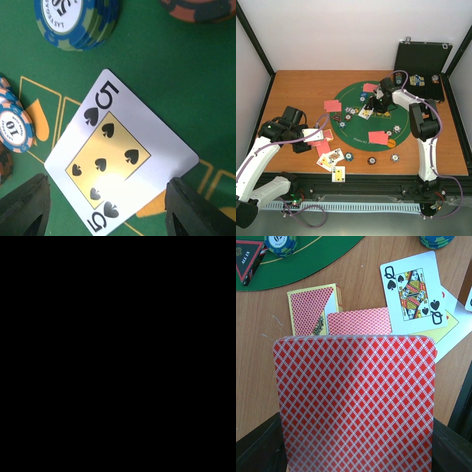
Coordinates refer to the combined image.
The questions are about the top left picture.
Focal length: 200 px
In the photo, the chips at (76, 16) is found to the left of the gripper.
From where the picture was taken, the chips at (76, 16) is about 3in away.
